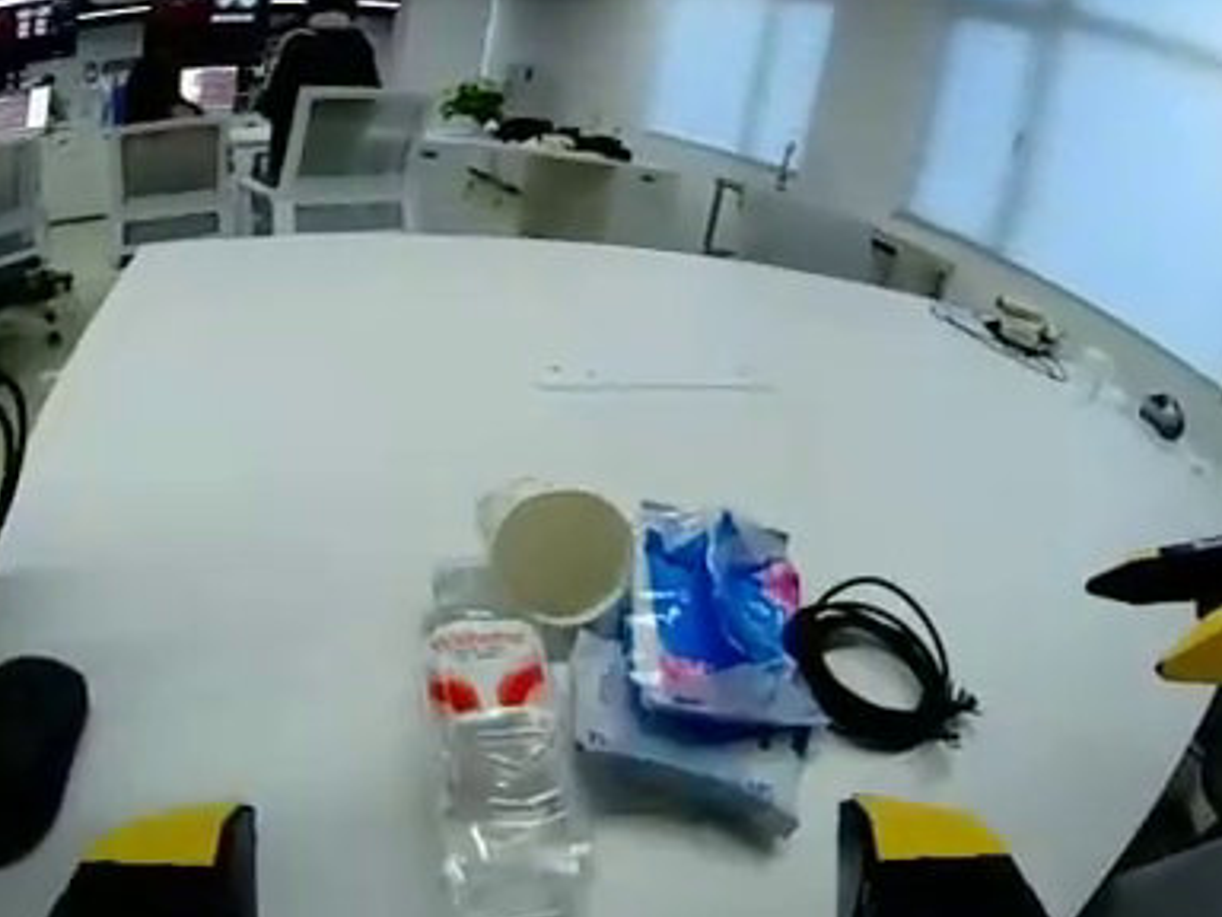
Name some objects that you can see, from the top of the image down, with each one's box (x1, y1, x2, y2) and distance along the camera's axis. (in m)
1. green potted plant: [439, 76, 506, 134]; 3.249 m
2. gray office chair: [239, 89, 436, 236]; 1.779 m
3. gray office chair: [105, 118, 235, 261]; 1.878 m
4. gray office chair: [735, 188, 885, 283]; 1.641 m
5. white paper cup: [477, 481, 633, 627]; 0.317 m
6. blue plastic packet: [627, 503, 824, 732]; 0.338 m
7. coiled black cable: [783, 576, 980, 751]; 0.370 m

